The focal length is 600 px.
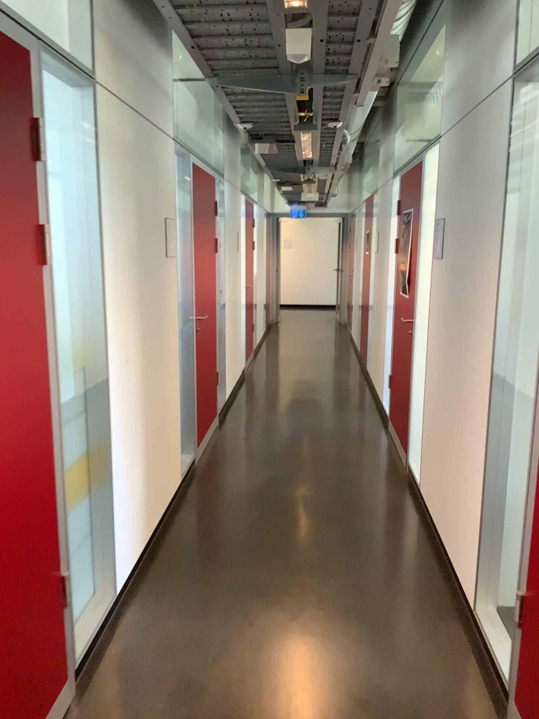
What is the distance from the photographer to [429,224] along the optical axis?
10.6ft

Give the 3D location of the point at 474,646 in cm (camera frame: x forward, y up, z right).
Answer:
(236, -116, 81)

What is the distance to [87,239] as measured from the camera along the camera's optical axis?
7.14ft

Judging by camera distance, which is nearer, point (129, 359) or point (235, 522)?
point (129, 359)

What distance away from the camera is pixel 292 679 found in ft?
7.15

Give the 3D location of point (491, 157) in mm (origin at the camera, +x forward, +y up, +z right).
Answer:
(2258, 731, 838)

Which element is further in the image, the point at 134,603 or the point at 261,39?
the point at 134,603

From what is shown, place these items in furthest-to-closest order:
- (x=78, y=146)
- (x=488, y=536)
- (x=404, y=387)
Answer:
(x=404, y=387) → (x=488, y=536) → (x=78, y=146)

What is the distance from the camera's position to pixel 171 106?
10.5ft

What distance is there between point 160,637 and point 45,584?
0.74 meters

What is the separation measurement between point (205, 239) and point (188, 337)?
74 centimetres

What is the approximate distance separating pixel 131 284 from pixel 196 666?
162cm

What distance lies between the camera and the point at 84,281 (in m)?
2.16

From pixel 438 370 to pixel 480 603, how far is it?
1.17 meters

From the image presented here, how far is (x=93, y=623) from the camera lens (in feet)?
7.93

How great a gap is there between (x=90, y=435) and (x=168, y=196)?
4.42 feet

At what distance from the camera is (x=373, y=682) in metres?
2.17

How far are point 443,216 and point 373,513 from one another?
172cm

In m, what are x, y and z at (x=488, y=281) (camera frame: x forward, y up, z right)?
(2.30, 0.27, 0.84)

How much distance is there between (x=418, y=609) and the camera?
2.59m

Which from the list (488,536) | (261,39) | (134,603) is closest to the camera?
(261,39)

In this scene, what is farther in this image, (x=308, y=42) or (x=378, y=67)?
(x=378, y=67)

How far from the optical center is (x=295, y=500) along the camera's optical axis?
12.1 feet
